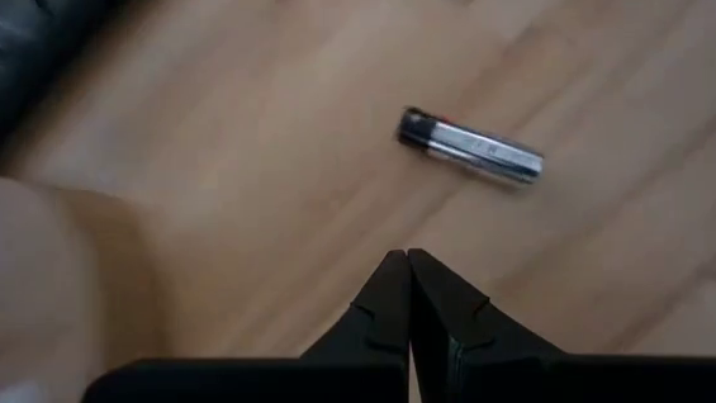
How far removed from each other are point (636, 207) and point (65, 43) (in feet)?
0.836

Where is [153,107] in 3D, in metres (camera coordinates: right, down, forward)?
(-0.096, -0.045, 0.193)

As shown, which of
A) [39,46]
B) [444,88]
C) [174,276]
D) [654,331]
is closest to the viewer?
[654,331]

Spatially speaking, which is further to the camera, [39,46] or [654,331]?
[39,46]

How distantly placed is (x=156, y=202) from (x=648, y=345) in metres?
0.194

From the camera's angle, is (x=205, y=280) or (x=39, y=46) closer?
(x=205, y=280)

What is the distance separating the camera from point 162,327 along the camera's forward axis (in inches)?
6.60

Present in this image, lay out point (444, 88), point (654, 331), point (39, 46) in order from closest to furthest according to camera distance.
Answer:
point (654, 331) < point (444, 88) < point (39, 46)

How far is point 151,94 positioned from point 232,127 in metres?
0.050

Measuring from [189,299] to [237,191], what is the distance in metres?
0.049

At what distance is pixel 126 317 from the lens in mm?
153

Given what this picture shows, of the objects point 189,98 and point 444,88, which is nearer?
point 444,88

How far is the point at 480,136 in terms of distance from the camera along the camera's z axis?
0.462 ft

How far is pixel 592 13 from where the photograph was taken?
14.1 centimetres

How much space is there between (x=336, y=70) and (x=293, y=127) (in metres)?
0.029

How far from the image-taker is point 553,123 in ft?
0.459

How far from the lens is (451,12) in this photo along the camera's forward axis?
0.157m

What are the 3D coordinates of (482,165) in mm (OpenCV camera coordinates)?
(43, -12, 141)

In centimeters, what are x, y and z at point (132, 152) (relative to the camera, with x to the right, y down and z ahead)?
(-10.6, -2.3, 19.3)

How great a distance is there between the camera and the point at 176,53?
194 mm

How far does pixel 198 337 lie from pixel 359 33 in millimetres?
141

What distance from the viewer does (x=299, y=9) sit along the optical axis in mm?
177

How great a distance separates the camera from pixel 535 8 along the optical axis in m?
0.147
